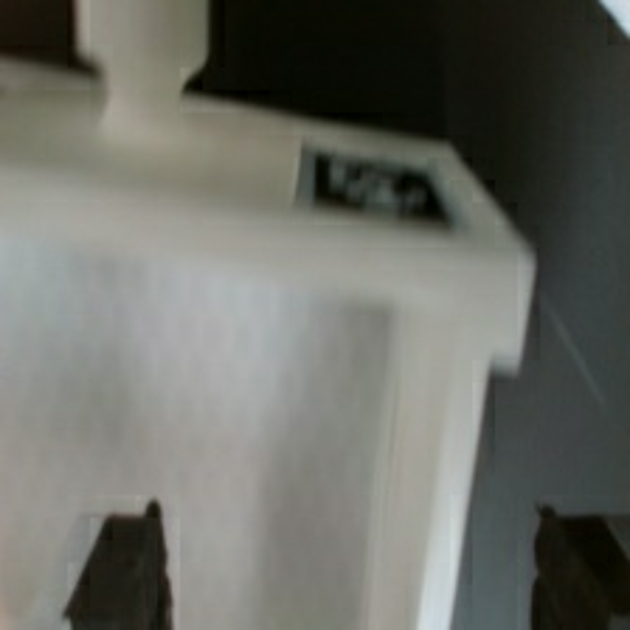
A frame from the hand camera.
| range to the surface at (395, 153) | 9.1 centimeters |
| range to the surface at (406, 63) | 9.7 centimeters |
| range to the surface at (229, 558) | 11.3 centimeters |
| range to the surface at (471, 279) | 6.0 centimeters |
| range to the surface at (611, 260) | 10.5 centimeters |
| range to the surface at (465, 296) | 6.1 centimeters |
